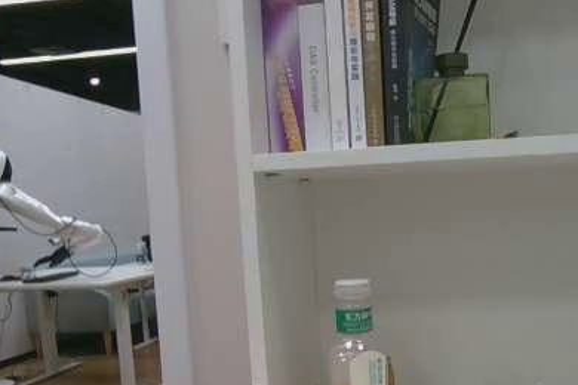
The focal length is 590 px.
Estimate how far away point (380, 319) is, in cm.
86.6
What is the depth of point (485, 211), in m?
0.825
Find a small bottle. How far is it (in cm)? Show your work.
Position in the image: (359, 367)
Edges: (331, 364), (387, 363)
Apparent size = √((387 − 331)² + (364 − 363)²) = 56 px
Physical size ≈ 6.2 cm
Distance from the camera = focal length × physical size ÷ apparent size = 590 × 6.2 ÷ 56 = 65.3 cm
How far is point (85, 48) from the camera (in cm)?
619.2
